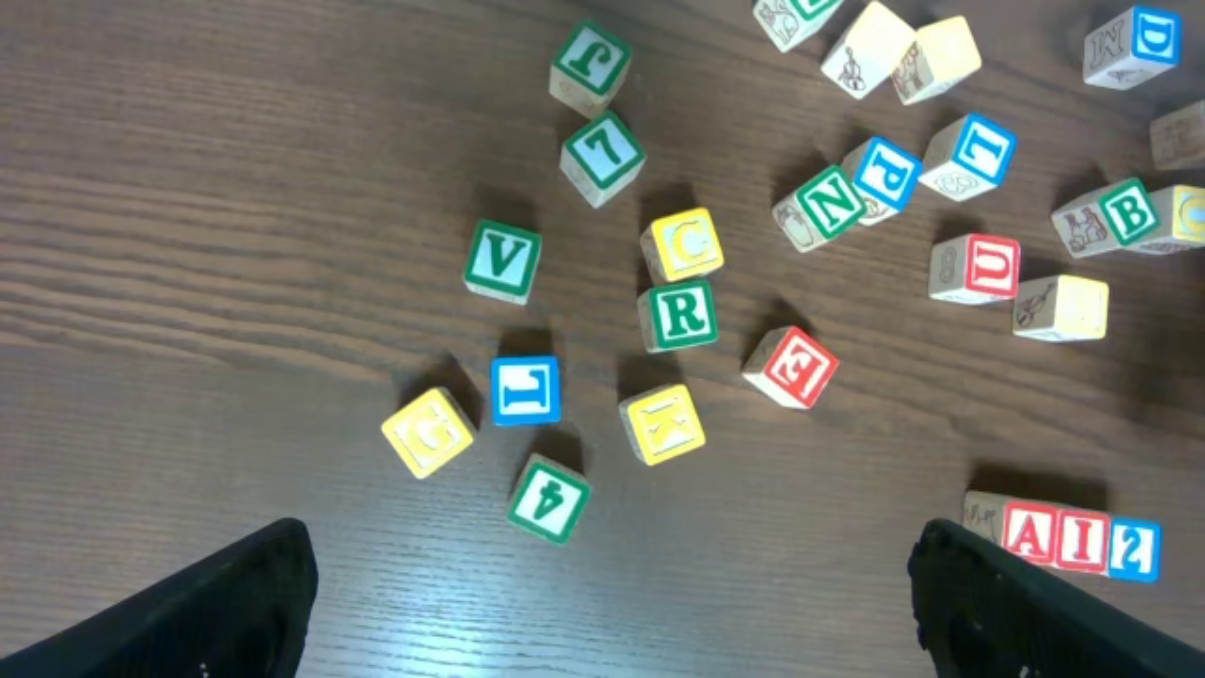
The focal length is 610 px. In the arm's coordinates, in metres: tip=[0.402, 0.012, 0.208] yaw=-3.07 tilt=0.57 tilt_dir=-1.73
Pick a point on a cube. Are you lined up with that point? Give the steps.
Cube: at (428, 432)
Where the gripper would land: (545, 454)
Offset right in the image: about -0.051 m
Offset up in the image: about 0.011 m
Image right, in the arm's axes = (cos(yaw), sin(yaw)) = (cos(-3.07), sin(-3.07)) = (-0.997, -0.072)
Image up, in the arm's axes = (-sin(yaw), cos(yaw)) = (0.072, -0.997)
Move = offset right * image right + offset up * image up = -0.051 * (-0.997, -0.072) + 0.011 * (0.072, -0.997) = (0.052, -0.007) m
Target = tip + move = (0.402, 0.012) + (0.052, -0.007) = (0.454, 0.005) m
Length of the move = sqrt(0.052^2 + (-0.007)^2) = 0.052 m
Lined up (within 0.02 m)? 0.052 >= 0.02, so no
